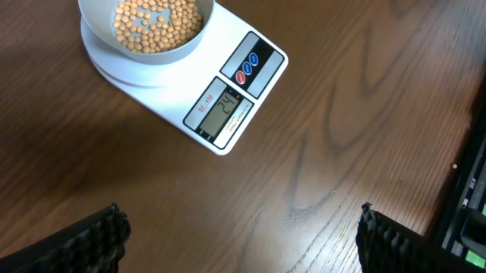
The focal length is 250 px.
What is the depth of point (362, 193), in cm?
30.7
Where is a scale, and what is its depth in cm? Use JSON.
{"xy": [205, 91], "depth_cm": 27.8}
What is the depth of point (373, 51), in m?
0.346
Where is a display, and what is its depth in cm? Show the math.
Location: (223, 108)
Opposite edges: (206, 131), (232, 96)
Span in pixels = √((232 - 206)² + (131 - 96)²) = 44 px
True span ≈ 5.1 cm
Distance from the camera = focal length · true span / span in pixels = 250 · 5.1 / 44 = 29.0 cm
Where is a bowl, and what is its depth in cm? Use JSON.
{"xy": [100, 16], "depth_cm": 23.3}
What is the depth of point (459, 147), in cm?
33.8
